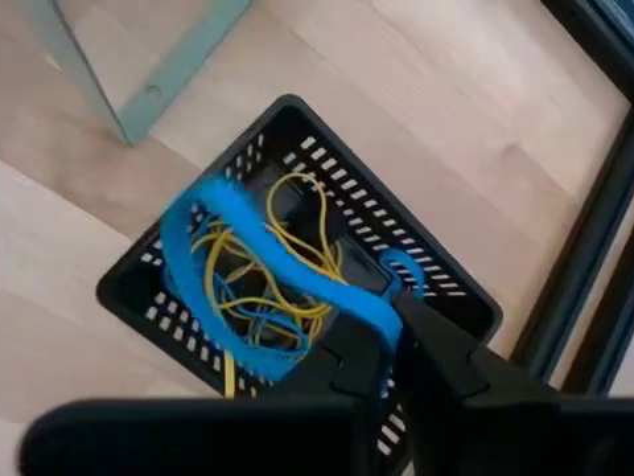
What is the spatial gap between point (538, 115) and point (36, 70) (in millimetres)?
299

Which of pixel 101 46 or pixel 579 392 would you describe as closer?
pixel 101 46

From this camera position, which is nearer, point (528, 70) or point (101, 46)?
point (101, 46)

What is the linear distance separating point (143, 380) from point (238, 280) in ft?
0.216

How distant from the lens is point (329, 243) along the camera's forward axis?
22.5cm

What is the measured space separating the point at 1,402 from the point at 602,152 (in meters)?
0.400

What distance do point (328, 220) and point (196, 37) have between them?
11.6 centimetres

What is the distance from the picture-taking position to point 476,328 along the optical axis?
0.221 meters

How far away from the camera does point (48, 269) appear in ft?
0.671

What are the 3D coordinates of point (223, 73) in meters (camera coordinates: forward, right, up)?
(0.229, -0.048, 0.086)

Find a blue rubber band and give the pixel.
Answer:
(274,262)

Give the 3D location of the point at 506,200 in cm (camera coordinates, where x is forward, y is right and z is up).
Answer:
(28.4, 13.0, 2.6)

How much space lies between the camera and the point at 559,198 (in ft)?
0.980

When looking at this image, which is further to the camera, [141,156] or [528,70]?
[528,70]

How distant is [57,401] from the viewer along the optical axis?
20.5 centimetres

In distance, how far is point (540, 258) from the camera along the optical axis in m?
0.293

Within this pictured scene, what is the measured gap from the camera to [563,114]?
0.986 feet

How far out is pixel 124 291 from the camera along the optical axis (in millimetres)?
171
